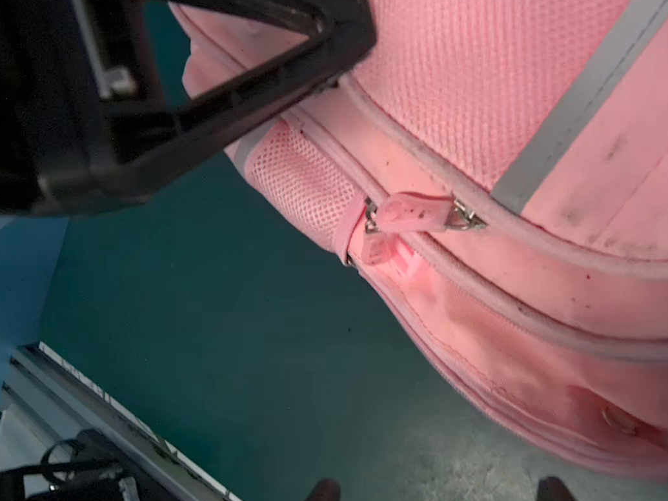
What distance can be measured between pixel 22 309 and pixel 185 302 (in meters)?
0.285

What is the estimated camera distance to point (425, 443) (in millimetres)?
232

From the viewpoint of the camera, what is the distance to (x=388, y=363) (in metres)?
0.258

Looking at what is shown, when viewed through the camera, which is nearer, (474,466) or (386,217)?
(386,217)

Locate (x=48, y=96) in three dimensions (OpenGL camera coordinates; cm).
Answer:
(-5.7, 2.9, -10.6)

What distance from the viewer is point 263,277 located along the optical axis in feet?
1.128

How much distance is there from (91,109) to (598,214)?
0.129m

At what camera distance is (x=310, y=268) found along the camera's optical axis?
0.313m

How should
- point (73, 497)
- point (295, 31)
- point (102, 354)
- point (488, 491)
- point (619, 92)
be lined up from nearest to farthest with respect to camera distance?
point (619, 92)
point (295, 31)
point (488, 491)
point (73, 497)
point (102, 354)

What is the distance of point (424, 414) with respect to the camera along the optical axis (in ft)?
0.774

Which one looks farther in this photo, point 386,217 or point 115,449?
point 115,449

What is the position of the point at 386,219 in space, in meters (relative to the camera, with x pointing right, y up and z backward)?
(0.019, 0.009, -0.145)

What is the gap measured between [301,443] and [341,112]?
0.694 feet

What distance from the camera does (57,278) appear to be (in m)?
0.573

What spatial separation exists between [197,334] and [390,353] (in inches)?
7.46

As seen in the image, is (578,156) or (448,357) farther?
(448,357)

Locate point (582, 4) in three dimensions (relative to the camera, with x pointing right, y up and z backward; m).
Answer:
(0.068, 0.063, -0.110)

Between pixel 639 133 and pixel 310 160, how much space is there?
0.373 feet

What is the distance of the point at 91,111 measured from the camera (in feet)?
0.349

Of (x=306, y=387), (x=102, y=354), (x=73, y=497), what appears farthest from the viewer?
(x=102, y=354)

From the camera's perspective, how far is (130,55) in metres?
0.110

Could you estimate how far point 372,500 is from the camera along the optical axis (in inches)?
9.79
